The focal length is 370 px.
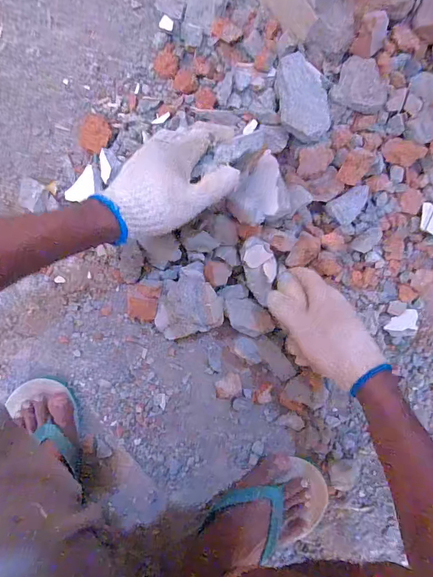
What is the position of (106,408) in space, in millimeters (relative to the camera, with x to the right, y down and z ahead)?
(-161, 177, 527)

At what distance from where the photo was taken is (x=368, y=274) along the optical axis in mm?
535

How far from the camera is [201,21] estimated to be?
1.645 ft

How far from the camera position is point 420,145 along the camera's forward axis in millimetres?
480

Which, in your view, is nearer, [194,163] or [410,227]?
[194,163]

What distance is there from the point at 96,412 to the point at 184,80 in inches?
18.62

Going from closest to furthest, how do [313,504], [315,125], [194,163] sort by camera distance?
[194,163] < [315,125] < [313,504]

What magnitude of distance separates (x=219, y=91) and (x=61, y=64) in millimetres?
224

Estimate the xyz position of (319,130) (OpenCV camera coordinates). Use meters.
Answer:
(0.120, -0.185, 0.461)

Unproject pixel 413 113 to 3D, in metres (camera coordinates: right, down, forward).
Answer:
(0.234, -0.206, 0.471)

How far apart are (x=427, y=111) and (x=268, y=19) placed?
0.221 meters

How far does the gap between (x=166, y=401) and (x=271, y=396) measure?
153mm

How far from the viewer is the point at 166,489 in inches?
21.13

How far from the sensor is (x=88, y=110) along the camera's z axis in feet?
1.719

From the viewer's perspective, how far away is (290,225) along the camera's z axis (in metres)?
0.479

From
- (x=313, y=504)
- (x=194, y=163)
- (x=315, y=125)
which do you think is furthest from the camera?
(x=313, y=504)

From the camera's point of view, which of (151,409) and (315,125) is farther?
(151,409)

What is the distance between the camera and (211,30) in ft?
1.636

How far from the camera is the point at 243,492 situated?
528mm

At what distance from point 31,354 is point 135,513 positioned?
283mm

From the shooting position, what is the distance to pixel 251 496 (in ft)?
1.713

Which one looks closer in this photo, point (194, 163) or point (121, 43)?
point (194, 163)

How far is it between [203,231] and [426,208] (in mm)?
289
